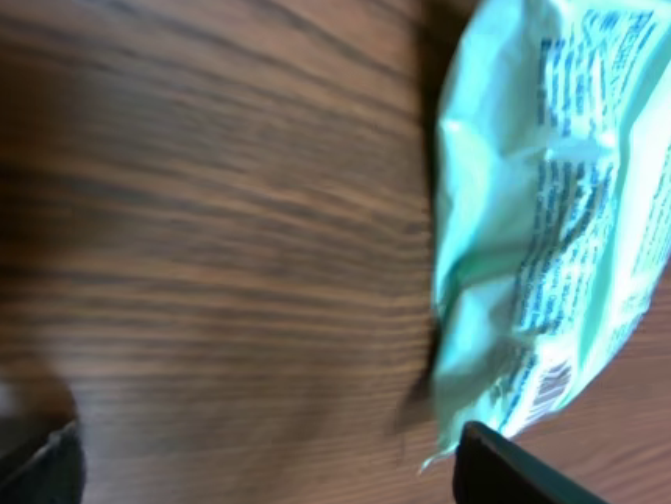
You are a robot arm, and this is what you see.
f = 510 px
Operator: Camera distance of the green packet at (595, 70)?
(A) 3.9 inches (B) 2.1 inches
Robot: A
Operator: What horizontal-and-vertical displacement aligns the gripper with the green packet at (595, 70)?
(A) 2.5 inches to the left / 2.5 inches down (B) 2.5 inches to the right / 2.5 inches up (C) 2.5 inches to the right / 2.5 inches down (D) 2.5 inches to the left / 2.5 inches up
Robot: B
